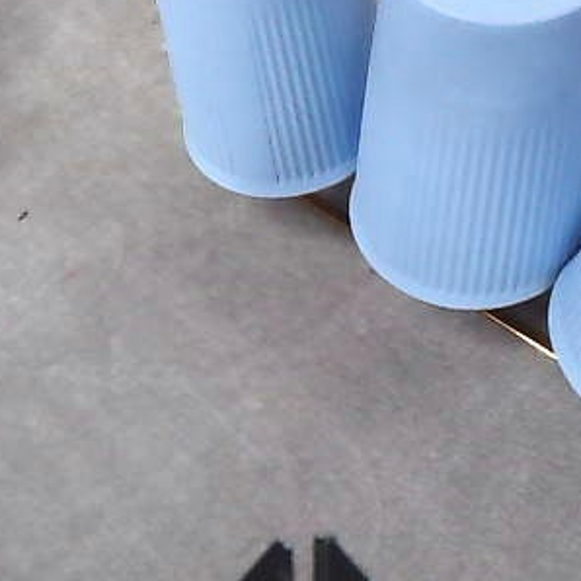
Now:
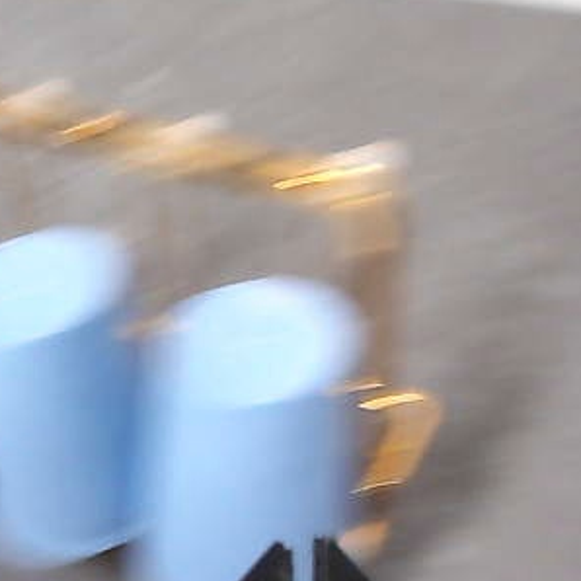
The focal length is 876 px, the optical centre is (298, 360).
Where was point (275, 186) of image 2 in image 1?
out of view
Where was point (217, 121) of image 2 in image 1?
out of view
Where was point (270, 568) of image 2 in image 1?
on the gripper
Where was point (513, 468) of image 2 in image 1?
out of view
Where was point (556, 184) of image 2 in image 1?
out of view
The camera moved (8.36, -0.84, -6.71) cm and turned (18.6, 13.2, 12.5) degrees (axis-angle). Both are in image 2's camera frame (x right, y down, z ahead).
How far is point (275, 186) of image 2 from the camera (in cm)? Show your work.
Match in image 1: out of view, so can't triangulate
Estimated depth ≈ 28.7 cm
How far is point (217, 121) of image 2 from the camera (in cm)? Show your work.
Match in image 1: out of view, so can't triangulate
Estimated depth ≈ 62.6 cm
